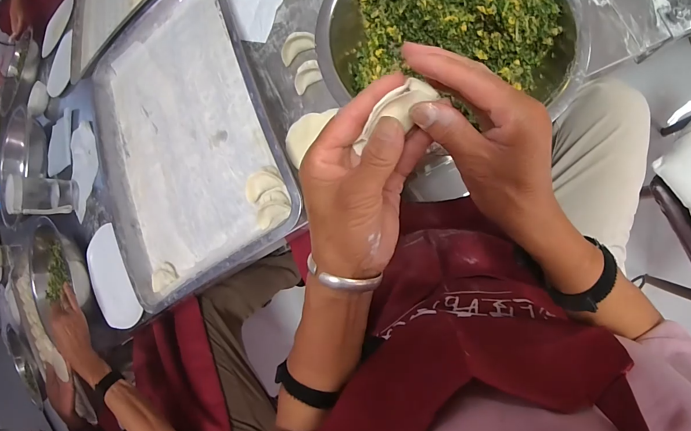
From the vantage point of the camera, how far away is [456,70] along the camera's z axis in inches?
7.54

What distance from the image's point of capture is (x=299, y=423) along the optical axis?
0.906ft

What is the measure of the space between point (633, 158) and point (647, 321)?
0.731 ft

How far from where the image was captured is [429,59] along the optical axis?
20.0cm

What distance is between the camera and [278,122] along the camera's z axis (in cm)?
45.7

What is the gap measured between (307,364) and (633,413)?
238 mm

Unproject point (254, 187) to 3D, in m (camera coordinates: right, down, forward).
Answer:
(-0.117, -0.034, 0.445)

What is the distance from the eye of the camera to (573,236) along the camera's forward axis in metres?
0.212

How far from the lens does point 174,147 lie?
0.518m

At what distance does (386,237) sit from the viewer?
0.253m

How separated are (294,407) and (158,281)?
35.3cm

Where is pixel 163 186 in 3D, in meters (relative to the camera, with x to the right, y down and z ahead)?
(-0.297, -0.044, 0.524)

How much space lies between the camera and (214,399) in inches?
22.83

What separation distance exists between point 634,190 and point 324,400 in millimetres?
426

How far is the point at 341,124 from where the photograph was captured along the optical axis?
0.233 metres

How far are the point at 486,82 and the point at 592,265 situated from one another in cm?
15.1

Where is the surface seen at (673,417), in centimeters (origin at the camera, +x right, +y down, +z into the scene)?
(17.6, 12.1, 11.4)

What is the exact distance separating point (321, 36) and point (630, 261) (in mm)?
1039
